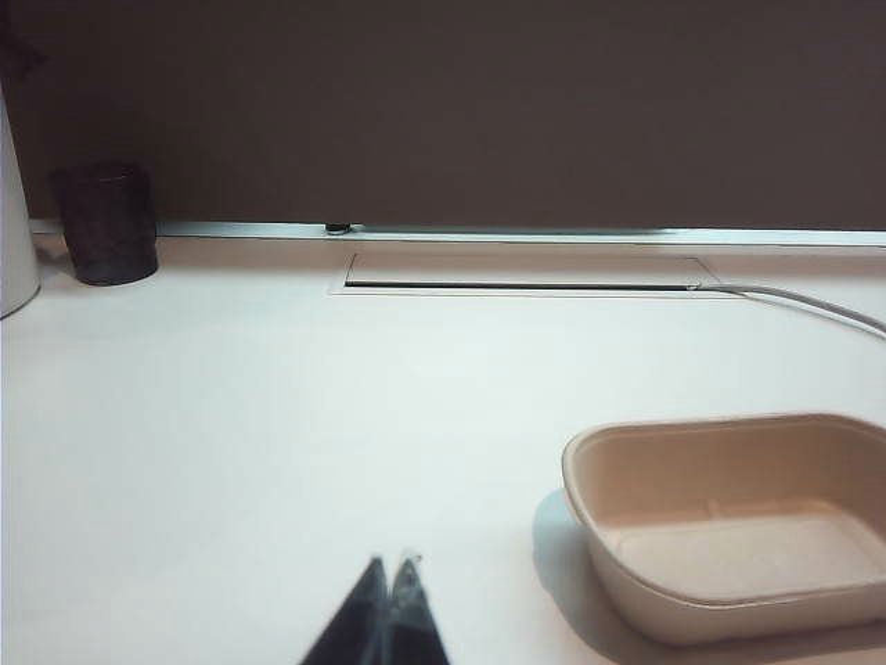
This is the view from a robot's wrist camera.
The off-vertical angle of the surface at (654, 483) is 16 deg.
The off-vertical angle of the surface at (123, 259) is 0 deg.
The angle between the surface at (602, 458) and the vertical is 15 deg.
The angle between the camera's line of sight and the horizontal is 28 deg.
